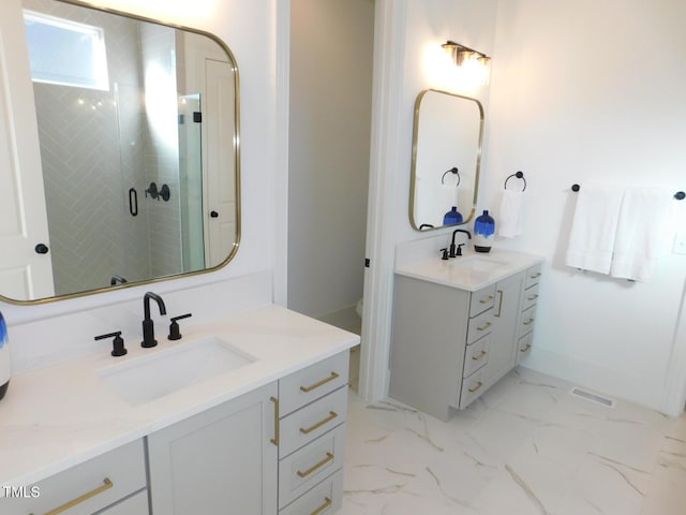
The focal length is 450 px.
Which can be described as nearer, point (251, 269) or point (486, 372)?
point (251, 269)

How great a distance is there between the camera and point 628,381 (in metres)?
2.85

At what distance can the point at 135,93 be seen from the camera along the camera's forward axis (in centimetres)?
145

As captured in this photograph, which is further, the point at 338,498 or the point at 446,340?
the point at 446,340

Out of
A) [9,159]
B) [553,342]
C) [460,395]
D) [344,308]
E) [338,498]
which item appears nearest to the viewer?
[9,159]

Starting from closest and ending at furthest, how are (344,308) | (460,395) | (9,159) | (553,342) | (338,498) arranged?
(9,159)
(338,498)
(460,395)
(553,342)
(344,308)

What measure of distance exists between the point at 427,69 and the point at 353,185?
1354 millimetres

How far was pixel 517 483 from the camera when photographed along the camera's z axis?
6.88ft

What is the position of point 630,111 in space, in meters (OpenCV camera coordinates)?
(1.71, -0.87, 2.66)

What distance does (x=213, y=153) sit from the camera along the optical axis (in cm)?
167

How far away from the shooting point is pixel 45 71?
4.14ft

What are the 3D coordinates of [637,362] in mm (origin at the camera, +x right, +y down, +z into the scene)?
(1857, 660, 2818)

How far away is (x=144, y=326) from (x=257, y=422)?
491 millimetres

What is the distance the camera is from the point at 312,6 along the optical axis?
10.4ft

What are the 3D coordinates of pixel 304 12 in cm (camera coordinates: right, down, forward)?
(-27, -172, 313)

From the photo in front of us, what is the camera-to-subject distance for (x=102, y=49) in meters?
1.36

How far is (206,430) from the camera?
1242mm

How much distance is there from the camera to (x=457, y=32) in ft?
9.01

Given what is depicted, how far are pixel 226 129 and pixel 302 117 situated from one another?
169 centimetres

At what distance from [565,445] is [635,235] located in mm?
1300

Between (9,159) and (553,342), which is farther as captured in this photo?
(553,342)

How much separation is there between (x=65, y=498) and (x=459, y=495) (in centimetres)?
163

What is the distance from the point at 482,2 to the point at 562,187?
4.31 ft
